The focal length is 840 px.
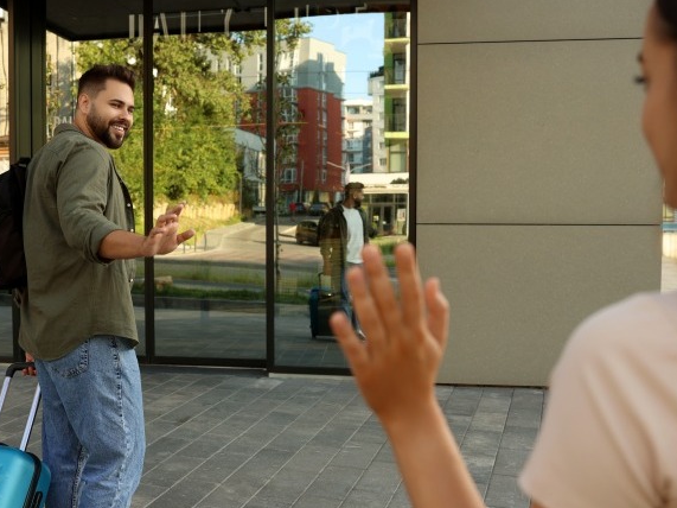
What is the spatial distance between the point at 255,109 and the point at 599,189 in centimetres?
321

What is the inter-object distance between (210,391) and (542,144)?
3.42 metres

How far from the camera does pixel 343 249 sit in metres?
7.82

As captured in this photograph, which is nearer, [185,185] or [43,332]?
[43,332]

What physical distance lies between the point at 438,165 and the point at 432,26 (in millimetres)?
1145

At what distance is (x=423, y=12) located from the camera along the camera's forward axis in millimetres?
6990

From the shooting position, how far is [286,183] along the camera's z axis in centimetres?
782

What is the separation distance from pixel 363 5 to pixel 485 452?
424cm

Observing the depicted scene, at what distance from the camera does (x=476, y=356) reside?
23.3 feet

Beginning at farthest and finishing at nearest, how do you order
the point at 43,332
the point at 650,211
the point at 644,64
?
the point at 650,211 → the point at 43,332 → the point at 644,64

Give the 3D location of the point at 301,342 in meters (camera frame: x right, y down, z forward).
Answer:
(-0.34, 0.81, 7.74)

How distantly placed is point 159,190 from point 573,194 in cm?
396

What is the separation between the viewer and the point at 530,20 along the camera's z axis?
22.6 ft

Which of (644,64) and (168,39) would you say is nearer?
(644,64)

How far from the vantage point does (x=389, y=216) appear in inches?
295

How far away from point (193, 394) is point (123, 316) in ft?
13.5

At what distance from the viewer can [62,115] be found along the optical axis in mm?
8335

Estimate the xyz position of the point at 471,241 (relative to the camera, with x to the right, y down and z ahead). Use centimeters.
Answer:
(110, -10, 702)

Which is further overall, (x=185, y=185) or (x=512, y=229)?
(x=185, y=185)

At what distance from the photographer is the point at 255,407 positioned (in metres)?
6.44

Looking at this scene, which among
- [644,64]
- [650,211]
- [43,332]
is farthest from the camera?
[650,211]

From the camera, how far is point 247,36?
809 cm

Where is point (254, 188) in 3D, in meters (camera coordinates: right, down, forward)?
(-0.80, -0.63, 8.00)
